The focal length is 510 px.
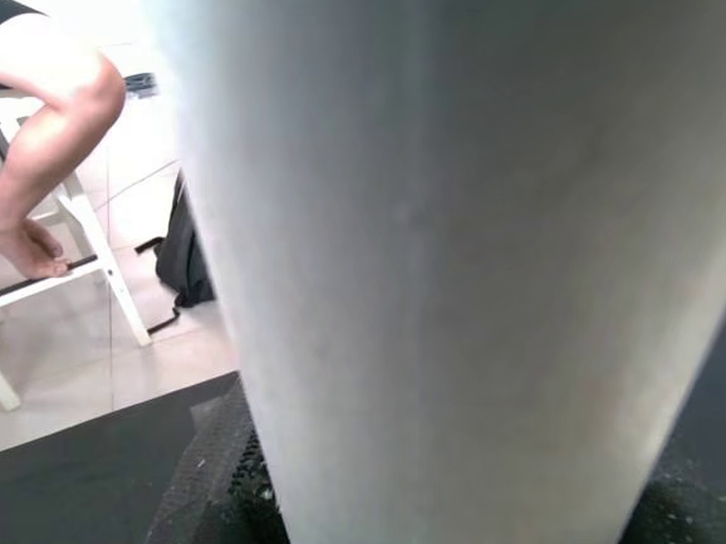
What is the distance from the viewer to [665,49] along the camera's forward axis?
37 millimetres

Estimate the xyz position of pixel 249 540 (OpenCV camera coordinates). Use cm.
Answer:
(-1.4, 3.2, 6.1)

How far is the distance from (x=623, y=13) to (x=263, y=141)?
1.13 inches

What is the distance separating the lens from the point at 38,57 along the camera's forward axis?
805 mm

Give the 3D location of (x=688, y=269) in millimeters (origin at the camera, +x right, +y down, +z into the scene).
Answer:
(30, 0, 45)

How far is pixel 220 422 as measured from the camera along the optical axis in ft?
0.222

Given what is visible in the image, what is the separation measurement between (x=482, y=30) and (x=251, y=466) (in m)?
0.054

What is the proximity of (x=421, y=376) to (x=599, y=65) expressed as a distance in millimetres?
31

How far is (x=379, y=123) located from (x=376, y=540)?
0.048 metres

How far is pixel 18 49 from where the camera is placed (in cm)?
79.8

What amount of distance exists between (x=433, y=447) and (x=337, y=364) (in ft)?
0.047

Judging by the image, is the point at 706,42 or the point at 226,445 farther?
the point at 226,445

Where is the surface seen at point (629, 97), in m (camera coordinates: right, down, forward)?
(0.020, -0.013, 0.038)

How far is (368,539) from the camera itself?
0.199 ft

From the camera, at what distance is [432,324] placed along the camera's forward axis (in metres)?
0.047

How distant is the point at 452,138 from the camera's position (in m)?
0.040

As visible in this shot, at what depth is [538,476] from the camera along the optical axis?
5.6 centimetres

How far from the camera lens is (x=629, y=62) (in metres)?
0.037

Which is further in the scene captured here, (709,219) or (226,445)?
(226,445)

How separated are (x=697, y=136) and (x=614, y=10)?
0.012 metres
